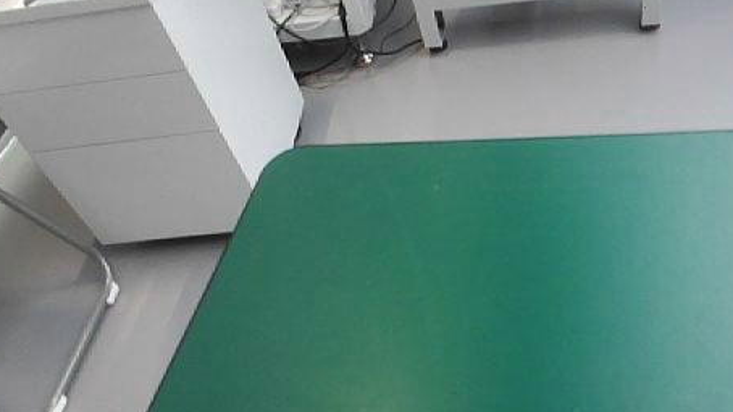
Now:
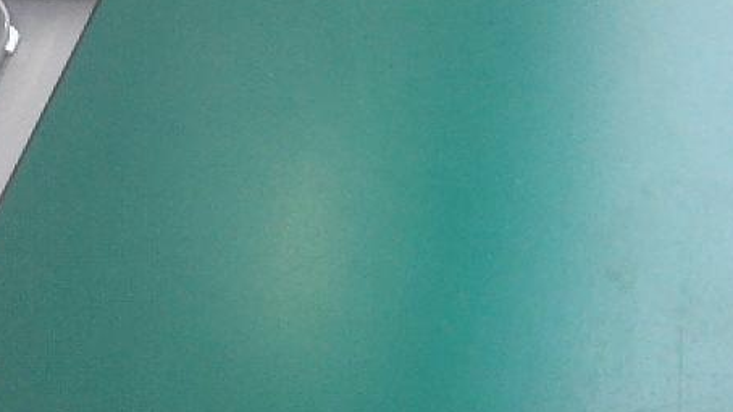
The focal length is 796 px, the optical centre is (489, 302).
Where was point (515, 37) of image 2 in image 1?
[564, 281]
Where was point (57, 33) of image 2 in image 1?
[151, 282]
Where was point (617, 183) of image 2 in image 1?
[668, 403]
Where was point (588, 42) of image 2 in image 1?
[628, 280]
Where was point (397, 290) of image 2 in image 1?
out of view
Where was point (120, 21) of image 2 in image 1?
[230, 295]
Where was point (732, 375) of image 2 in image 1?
out of view
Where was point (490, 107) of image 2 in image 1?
[547, 343]
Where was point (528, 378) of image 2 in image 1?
out of view
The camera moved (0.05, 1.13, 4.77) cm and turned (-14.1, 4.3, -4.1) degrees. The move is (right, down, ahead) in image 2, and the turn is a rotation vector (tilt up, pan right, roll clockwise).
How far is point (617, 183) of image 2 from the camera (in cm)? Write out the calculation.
In image 1: (668, 403)
Lens distortion: small
Corrected for the turn = (668, 403) rotated by (14.1, -4.3, 4.1) degrees = (605, 216)
Disparity in y = 216 - 183 = 33 px
Pixels from centre = 216 - 302 = -86 px
Depth = (focal length * move down - pixels from centre * move ahead) / disparity = (796 * 1.13 - (-86) * 4.77) / 33 = (899.48 - (-410.22)) / 33 = 1309.7 / 33 = 39.7 cm
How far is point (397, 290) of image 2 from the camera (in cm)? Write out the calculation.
In image 1: out of view, so can't triangulate
Depth by eye: about 37.5 cm
